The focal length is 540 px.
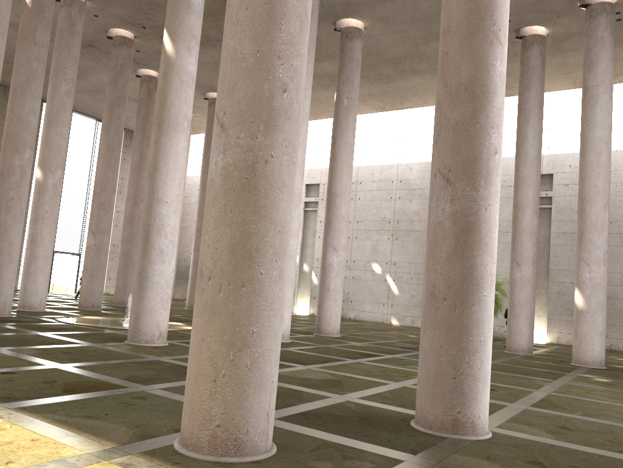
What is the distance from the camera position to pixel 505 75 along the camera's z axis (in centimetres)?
630

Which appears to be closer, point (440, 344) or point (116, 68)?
point (440, 344)

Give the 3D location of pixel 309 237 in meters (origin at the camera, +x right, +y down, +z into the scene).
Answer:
(-0.09, 0.22, 30.48)

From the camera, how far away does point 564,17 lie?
1683 cm

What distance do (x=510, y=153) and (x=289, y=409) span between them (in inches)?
845

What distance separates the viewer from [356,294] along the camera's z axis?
92.4 ft

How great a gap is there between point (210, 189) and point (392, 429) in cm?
324

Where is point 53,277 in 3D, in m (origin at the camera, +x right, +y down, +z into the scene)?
(-14.31, 2.41, 29.88)

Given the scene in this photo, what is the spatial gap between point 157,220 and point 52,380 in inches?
193

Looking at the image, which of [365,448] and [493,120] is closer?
[365,448]

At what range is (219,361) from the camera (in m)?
4.41

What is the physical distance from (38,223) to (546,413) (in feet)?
50.9

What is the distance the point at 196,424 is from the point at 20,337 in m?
7.70

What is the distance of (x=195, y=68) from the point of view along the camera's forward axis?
11913mm

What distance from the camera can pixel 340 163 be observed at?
17.7 meters

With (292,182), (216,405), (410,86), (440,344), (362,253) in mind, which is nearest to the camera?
(216,405)

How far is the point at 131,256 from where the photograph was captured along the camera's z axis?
2340 centimetres

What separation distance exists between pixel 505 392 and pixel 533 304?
8575 millimetres

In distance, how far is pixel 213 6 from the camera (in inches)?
710

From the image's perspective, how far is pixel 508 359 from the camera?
1470cm

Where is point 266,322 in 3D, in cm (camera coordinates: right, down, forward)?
(-38, 74, 455)

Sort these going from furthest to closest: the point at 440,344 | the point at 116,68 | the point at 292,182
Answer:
the point at 116,68
the point at 440,344
the point at 292,182

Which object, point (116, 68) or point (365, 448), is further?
point (116, 68)
